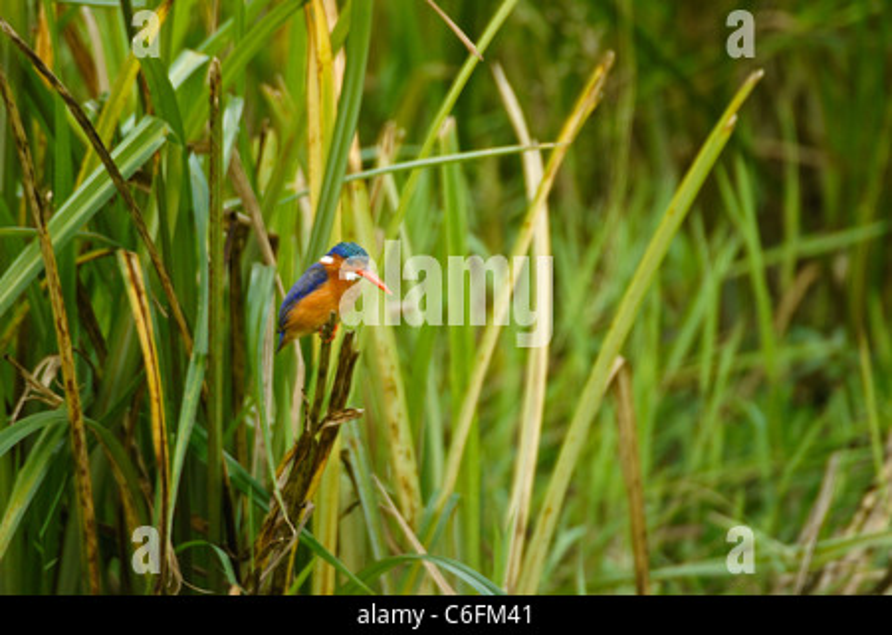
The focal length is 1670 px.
the kingfisher real width: 0.04 m
the kingfisher depth (from camera): 1.23 m
